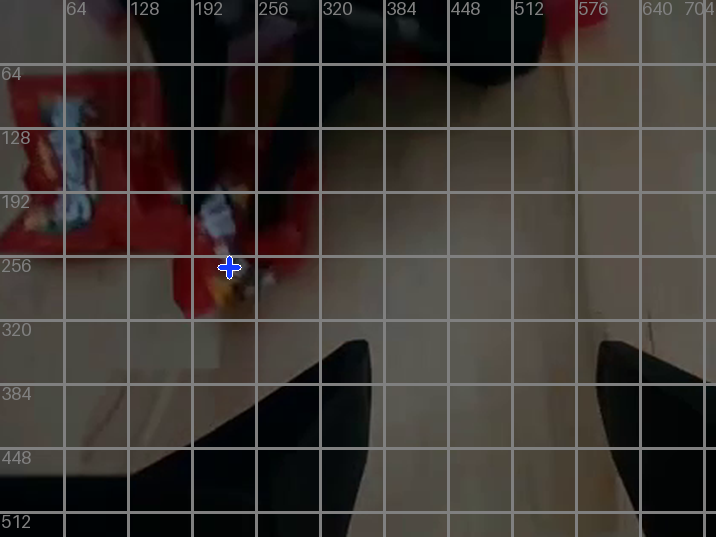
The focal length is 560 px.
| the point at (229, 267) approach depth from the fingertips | 3.5 in |
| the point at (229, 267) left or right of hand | left |
